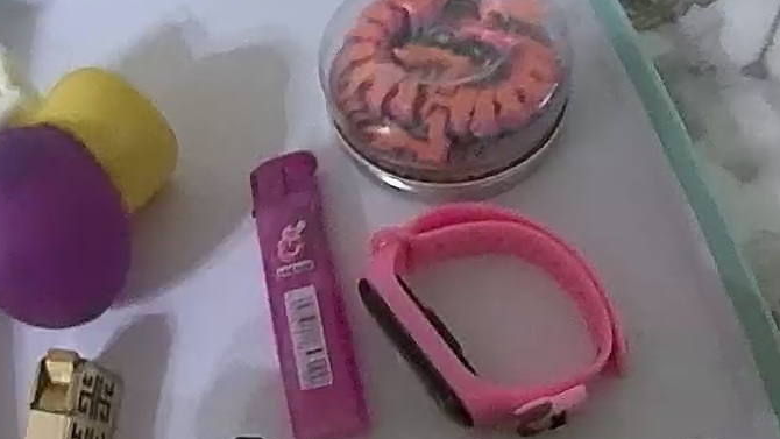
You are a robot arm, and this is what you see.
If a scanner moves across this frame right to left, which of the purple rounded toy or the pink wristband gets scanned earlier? the pink wristband
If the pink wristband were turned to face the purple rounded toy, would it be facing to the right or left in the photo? left
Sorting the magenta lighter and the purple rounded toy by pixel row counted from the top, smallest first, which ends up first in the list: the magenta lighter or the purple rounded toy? the purple rounded toy
